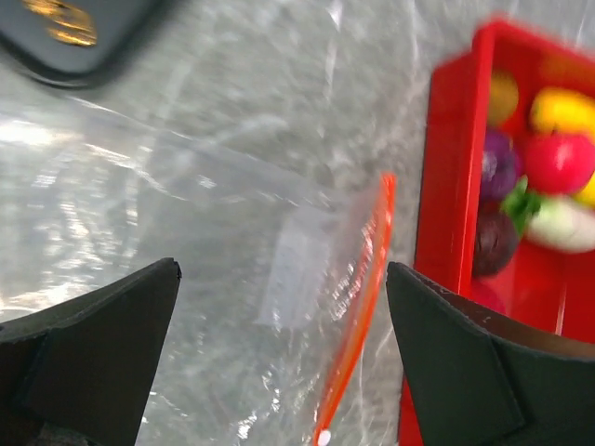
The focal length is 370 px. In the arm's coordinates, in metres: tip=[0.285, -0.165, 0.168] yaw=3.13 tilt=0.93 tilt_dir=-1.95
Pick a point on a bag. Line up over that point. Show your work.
Bag: at (232, 251)
Spot straight below the gripper: (205, 239)
Offset right in the picture ≈ 0.023 m
Offset up in the picture ≈ -0.010 m
Picture right, in the arm's axes = (cos(yaw), sin(yaw)) = (cos(3.13), sin(3.13)) = (-1.000, 0.012)
Picture up, in the arm's axes = (-sin(yaw), cos(yaw)) = (-0.012, -1.000)
Move = offset right * picture right + offset up * picture up = 0.023 * (-1.000, 0.012) + (-0.010) * (-0.012, -1.000) = (-0.023, 0.010) m
New position = tip + move = (0.285, -0.165) + (-0.023, 0.010) = (0.262, -0.155) m
Length of the move = sqrt((-0.023)^2 + 0.010^2) = 0.025 m
Lined up before the move (within 0.02 m)? 0.025 >= 0.02, so no
